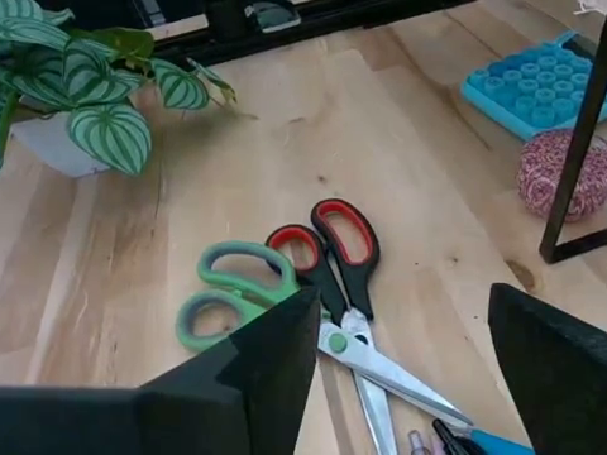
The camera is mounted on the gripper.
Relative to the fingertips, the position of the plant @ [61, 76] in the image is higher.
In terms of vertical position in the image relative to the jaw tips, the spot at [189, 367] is further down.
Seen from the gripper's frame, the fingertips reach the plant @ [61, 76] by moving 10 inches to the left, 2 inches up and 10 inches forward.
